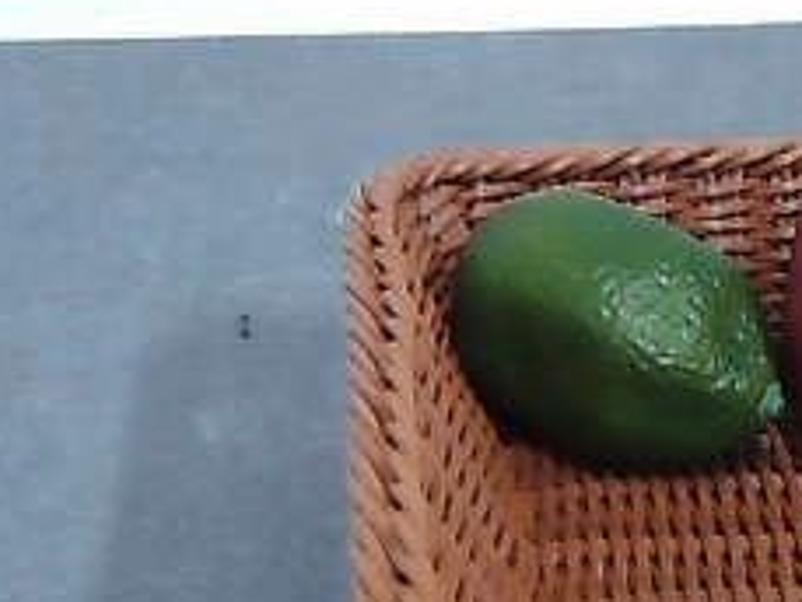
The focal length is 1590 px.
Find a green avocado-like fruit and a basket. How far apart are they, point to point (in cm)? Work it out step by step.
Green avocado-like fruit: at (607, 334), depth ≈ 34.4 cm
Basket: at (530, 582), depth ≈ 33.1 cm
Gap in the image plane ≈ 5.6 cm
Depth gap = 34.4 − 33.1 = 1.3 cm
Distance = √(gap in the image plane² + depth gap²) = √(5.6² + 1.3²) = 5.7 cm
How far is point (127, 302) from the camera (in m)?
0.47
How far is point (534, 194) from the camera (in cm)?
37.3
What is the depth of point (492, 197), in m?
0.40
